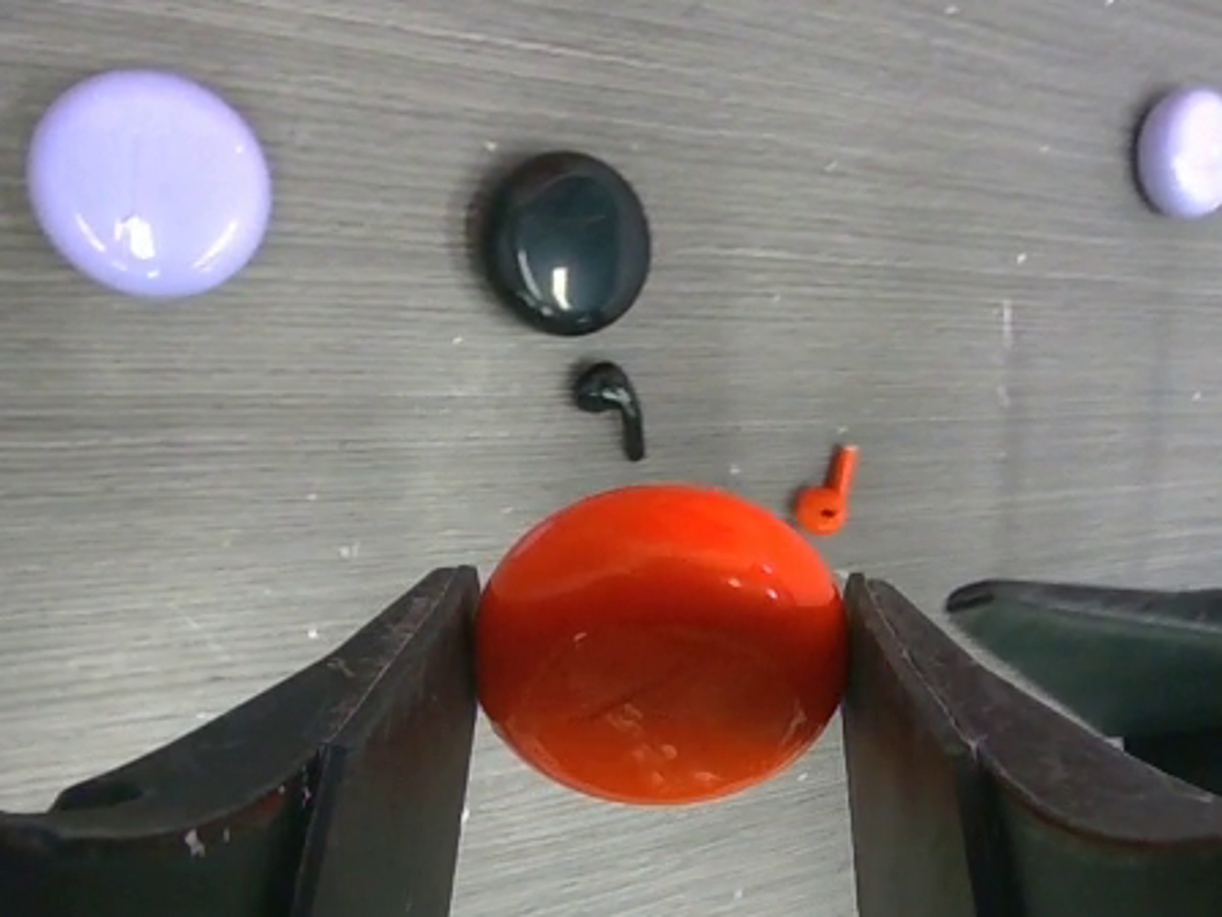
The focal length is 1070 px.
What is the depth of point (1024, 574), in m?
0.412
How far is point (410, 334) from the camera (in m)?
0.281
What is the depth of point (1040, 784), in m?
0.078
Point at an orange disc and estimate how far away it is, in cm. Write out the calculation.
Pixel: (661, 626)
Edge pixels: (478, 645), (844, 645)
Apparent span = 844 - 478 = 366 px
True span ≈ 4.5 cm
Depth = focal length * true span / apparent span = 1070 * 4.5 / 366 = 13.2 cm
